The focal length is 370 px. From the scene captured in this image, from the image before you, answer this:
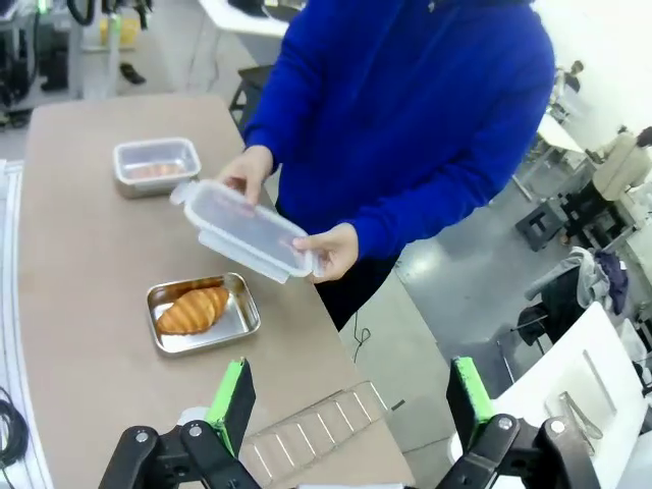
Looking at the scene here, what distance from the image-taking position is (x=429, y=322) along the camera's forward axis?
206.0 cm

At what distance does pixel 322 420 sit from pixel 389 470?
16.2 centimetres

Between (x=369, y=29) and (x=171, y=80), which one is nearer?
(x=369, y=29)

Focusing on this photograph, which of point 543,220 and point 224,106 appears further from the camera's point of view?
point 543,220

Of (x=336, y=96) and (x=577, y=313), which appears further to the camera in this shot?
(x=577, y=313)

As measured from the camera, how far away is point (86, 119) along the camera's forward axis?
81.3 cm

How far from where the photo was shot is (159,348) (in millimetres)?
581

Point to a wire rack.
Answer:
[317, 433]

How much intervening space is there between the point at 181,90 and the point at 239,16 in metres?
1.151

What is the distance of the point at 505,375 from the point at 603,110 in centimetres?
405.7

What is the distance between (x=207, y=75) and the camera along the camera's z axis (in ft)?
8.941

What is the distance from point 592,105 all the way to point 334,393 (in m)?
5.247

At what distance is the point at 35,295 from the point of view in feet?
1.729

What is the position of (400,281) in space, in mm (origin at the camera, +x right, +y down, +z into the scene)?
(451, 169, 2176)

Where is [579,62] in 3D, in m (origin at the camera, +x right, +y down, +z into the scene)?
(3.424, -2.575, 3.663)

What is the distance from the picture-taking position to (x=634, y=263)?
431.7 cm

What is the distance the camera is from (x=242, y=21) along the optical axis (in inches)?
59.59

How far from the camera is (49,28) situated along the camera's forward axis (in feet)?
5.867
